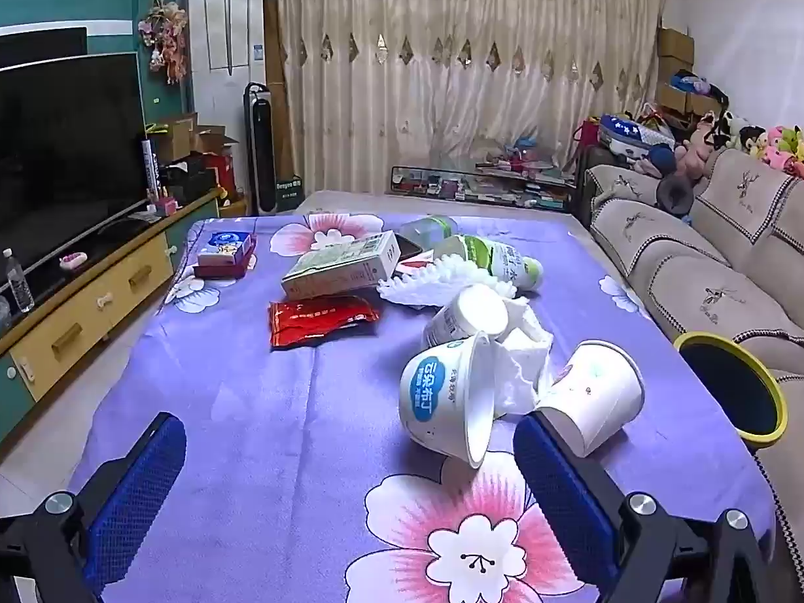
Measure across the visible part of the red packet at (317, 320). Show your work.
Real span: about 11.1 cm
Endpoints: (269, 326), (379, 313)
Span in pixels = sqrt((379 - 269)^2 + (326 - 313)^2) = 111 px
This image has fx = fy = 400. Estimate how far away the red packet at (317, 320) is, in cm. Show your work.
Distance = focal length * real span / span in pixels = 400 * 11.1 / 111 = 40.0 cm
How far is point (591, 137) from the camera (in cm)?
218.3
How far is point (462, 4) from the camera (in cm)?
212.4
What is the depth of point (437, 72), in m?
2.481
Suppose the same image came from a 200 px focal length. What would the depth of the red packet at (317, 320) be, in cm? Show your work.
Distance = focal length * real span / span in pixels = 200 * 11.1 / 111 = 20.0 cm
